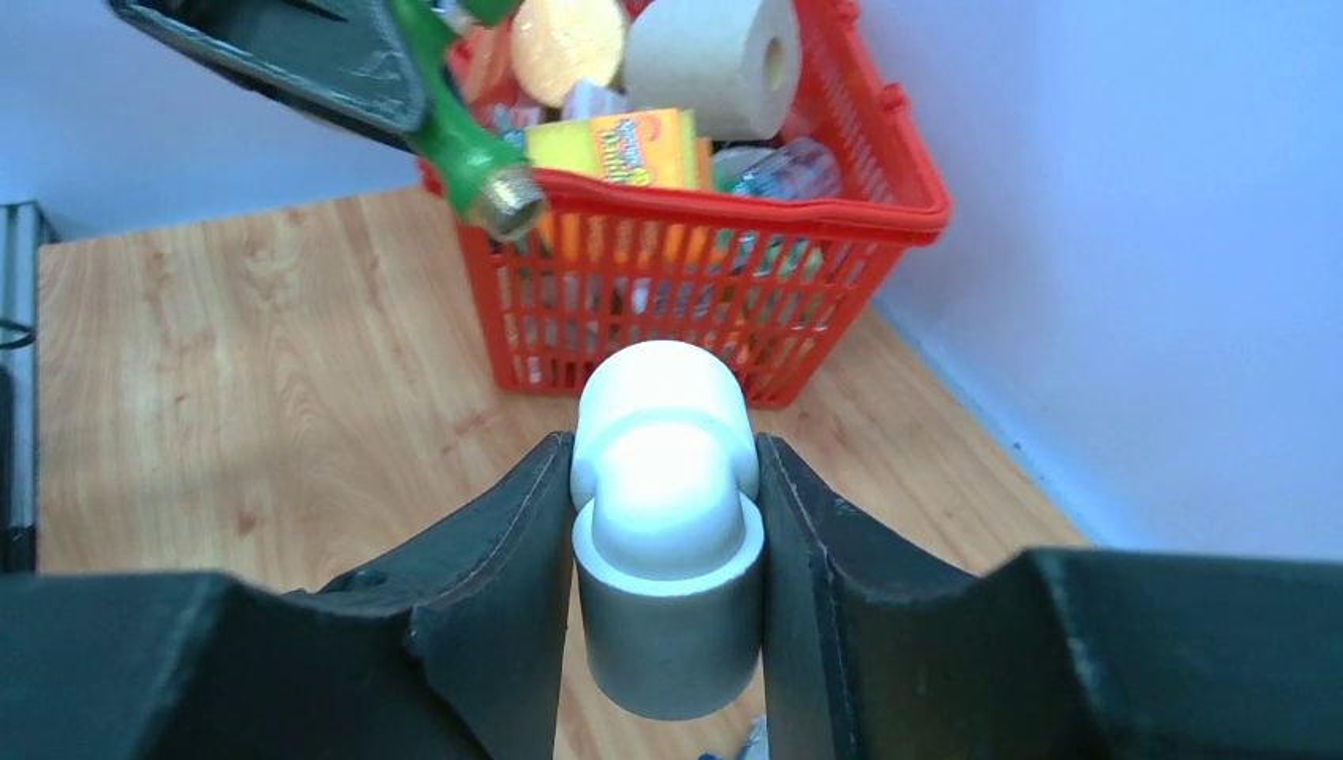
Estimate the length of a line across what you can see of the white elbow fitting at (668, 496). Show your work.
True size ≈ 7.0 cm
Edge pixels: (668, 341), (668, 719)
Size in the image = 719 − 341 = 378 px
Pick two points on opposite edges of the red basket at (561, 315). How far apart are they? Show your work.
True size ≈ 36.1 cm
Edge pixels: (509, 389), (912, 122)
Size in the image = √((912 − 509)² + (389 − 122)²) = 483 px
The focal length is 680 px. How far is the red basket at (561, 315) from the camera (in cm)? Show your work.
Depth = focal length × true size / size in the image = 680 × 36.1 / 483 = 50.8 cm
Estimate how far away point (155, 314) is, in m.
0.565
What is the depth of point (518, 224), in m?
0.199
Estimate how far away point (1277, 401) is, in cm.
44.9
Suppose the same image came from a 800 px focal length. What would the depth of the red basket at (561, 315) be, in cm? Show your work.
Depth = focal length × true size / size in the image = 800 × 36.1 / 483 = 59.8 cm
